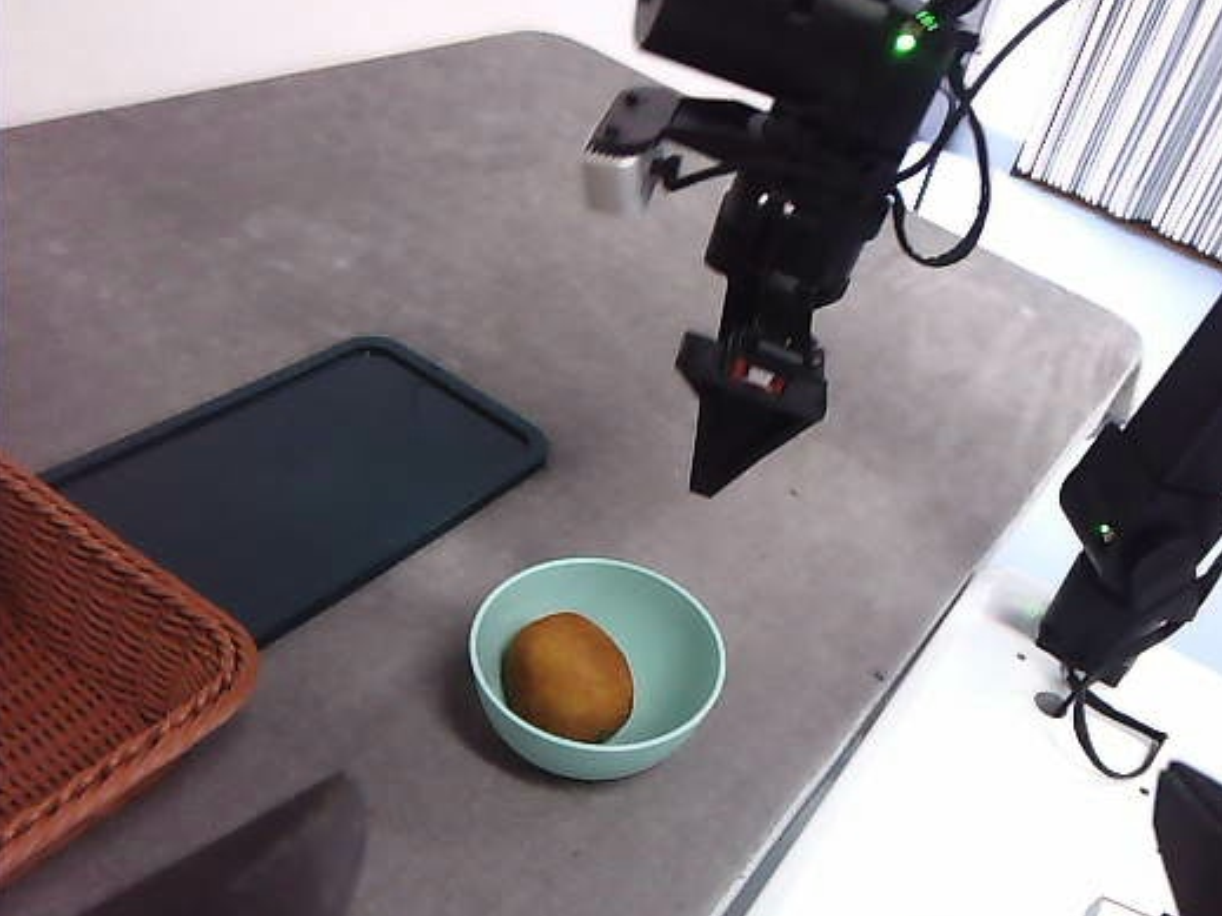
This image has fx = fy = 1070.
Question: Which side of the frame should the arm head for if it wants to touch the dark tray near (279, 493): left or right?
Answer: Left

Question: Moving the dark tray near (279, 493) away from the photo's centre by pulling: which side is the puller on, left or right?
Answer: Left

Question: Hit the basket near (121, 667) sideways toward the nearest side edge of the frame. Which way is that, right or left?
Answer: Left

